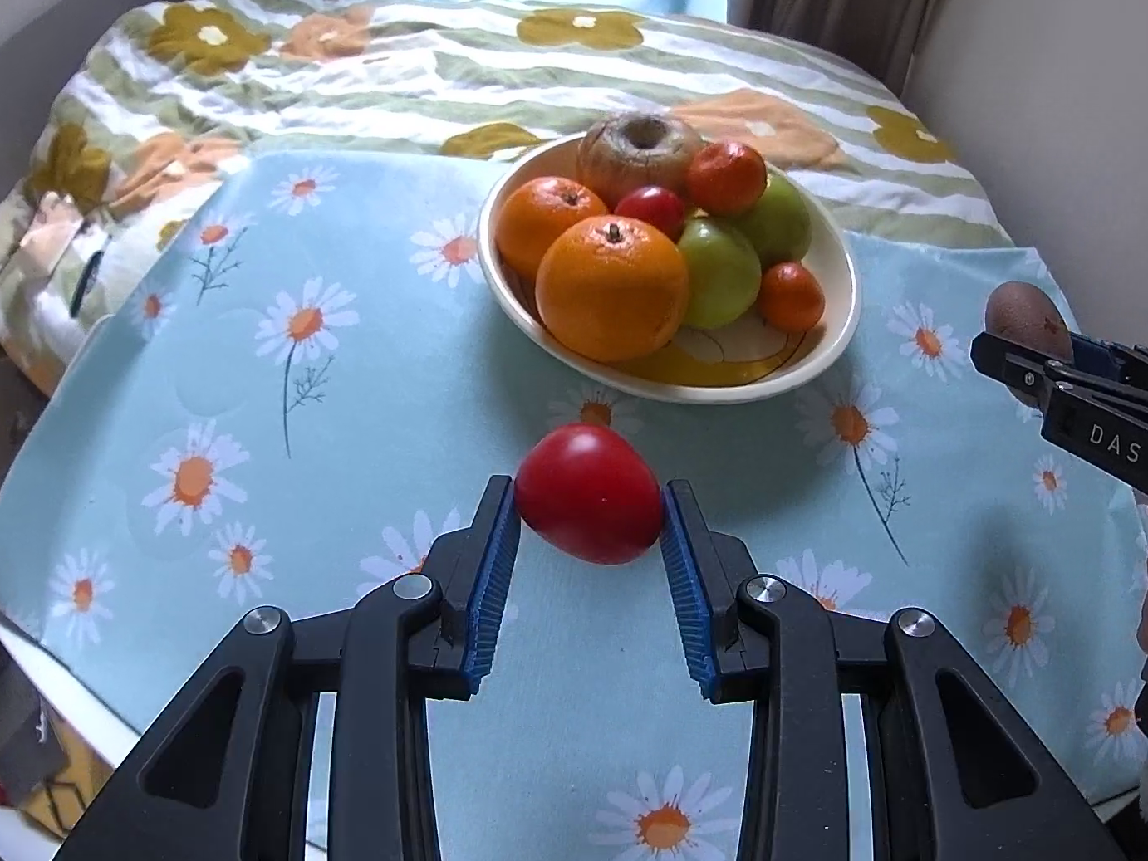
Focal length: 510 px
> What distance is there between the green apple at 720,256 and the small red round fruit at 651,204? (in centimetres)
3.9cm
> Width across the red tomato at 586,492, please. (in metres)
0.034m
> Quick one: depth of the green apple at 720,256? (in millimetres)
215mm
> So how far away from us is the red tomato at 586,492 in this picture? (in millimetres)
103mm
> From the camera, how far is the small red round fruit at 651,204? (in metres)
0.220m
